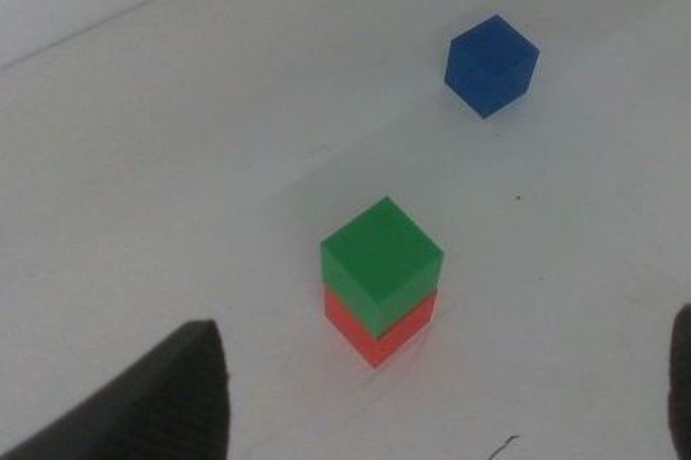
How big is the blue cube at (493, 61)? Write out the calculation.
Actual size ~ 7.2 cm
Opposite edges: (459, 96), (521, 33)
Size in the image = sqrt((521 - 459)**2 + (96 - 33)**2) = 88 px
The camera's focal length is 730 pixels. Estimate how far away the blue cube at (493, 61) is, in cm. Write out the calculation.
Distance = focal length * actual size / size in the image = 730 * 7.2 / 88 = 59.7 cm
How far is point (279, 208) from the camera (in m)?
0.55
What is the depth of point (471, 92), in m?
0.60
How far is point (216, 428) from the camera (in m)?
0.11
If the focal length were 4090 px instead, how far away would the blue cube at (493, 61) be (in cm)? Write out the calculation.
Distance = focal length * actual size / size in the image = 4090 * 7.2 / 88 = 334.6 cm
